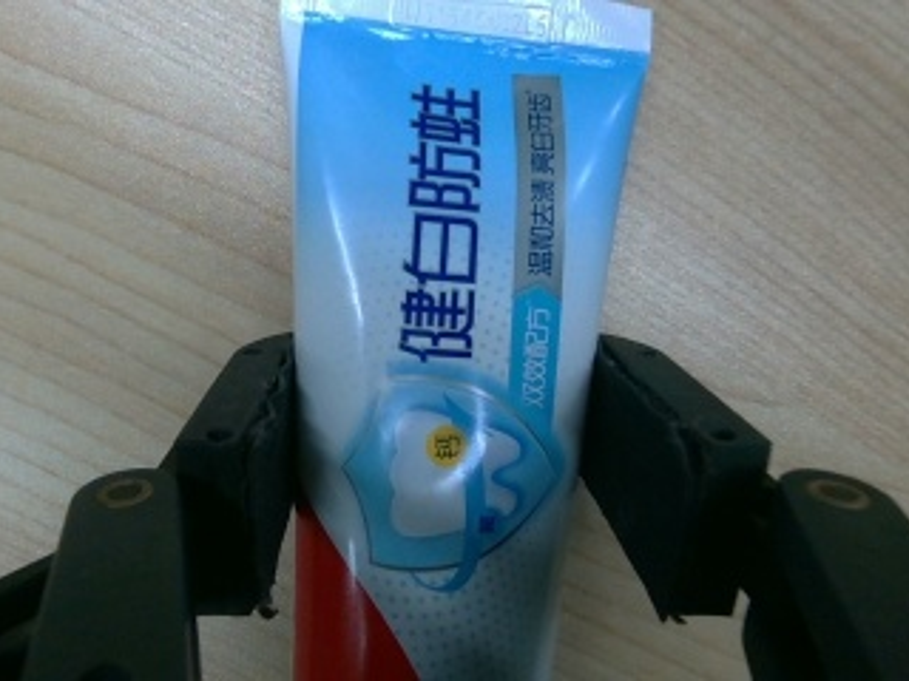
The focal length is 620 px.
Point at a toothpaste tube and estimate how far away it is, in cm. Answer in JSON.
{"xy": [464, 100], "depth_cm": 7.7}
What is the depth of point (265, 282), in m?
0.107
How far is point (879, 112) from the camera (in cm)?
10.2
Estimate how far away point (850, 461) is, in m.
0.109
